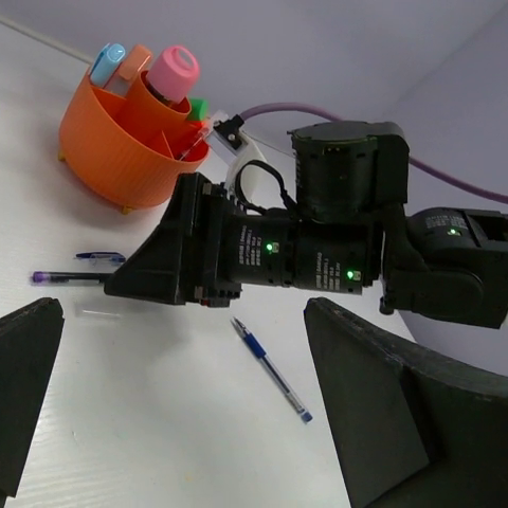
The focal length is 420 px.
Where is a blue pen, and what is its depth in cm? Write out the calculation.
Pixel: (243, 332)
Edge pixels: (234, 319), (310, 421)
Size in the image = √((310 − 234)² + (421 − 319)²) = 127 px
True size ≈ 13.6 cm
Depth = focal length × true size ÷ size in the image = 420 × 13.6 ÷ 127 = 45.0 cm
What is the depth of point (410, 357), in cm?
8.8
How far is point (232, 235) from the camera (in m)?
0.308
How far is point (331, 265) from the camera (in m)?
0.278
